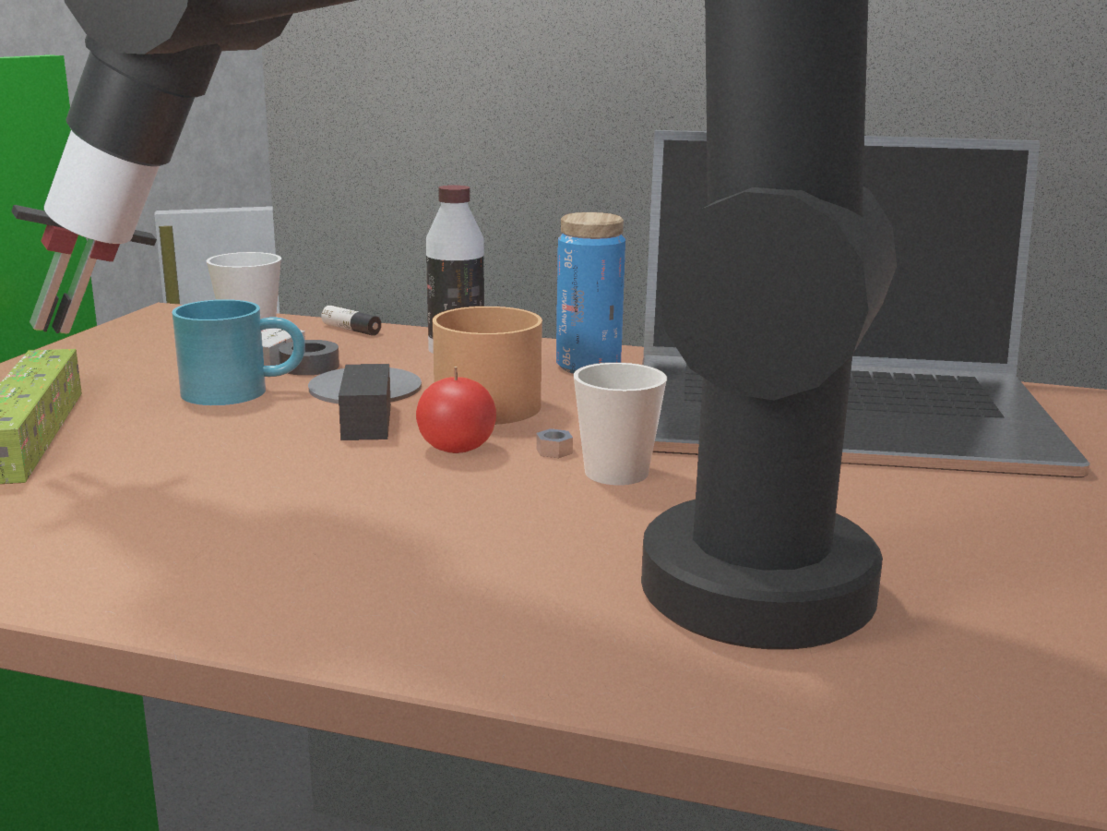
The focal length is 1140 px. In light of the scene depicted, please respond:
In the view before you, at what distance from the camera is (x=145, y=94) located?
0.739 m

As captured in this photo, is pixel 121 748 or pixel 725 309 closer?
pixel 725 309

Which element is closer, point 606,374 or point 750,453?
point 750,453

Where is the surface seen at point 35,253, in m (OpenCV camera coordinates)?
(-0.568, -0.177, 1.248)

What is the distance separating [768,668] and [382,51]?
1089 mm

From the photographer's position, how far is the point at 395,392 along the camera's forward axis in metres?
1.004

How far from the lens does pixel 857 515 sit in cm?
78.1

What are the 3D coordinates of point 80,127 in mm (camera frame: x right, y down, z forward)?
(-311, -189, 748)

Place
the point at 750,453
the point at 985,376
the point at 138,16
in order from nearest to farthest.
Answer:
the point at 750,453 < the point at 138,16 < the point at 985,376

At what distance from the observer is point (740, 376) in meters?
0.579

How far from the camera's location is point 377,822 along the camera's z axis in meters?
1.863

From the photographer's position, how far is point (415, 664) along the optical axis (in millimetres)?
596

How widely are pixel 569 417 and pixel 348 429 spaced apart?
0.186m

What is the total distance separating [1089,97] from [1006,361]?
38.8 centimetres

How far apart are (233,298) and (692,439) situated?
0.534 metres

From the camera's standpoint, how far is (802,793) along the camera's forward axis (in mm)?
520

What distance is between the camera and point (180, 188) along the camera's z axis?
15.681ft
